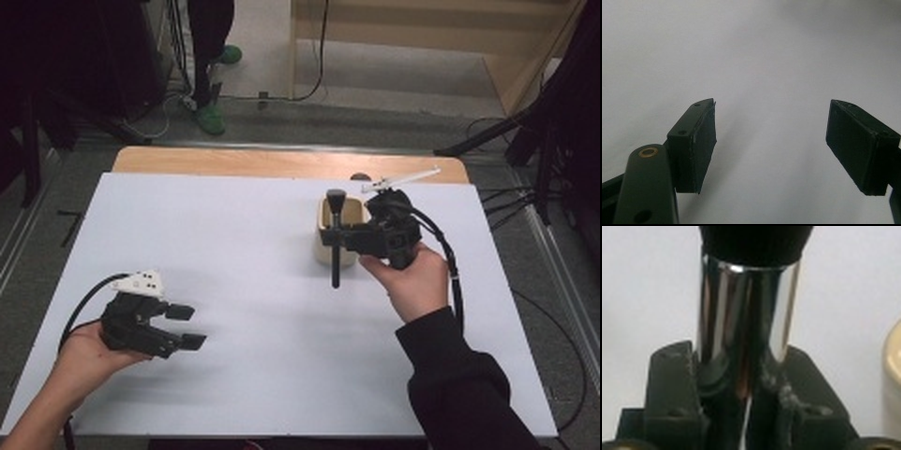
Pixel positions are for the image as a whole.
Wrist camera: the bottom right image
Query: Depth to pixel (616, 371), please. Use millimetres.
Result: 332 mm
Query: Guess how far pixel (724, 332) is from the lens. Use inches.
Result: 3.3 in
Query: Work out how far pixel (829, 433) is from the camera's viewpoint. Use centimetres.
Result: 8.2 cm
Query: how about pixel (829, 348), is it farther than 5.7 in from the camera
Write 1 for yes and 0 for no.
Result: 1
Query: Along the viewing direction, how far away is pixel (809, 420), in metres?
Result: 0.081 m
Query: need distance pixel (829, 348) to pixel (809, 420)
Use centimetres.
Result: 22.6 cm
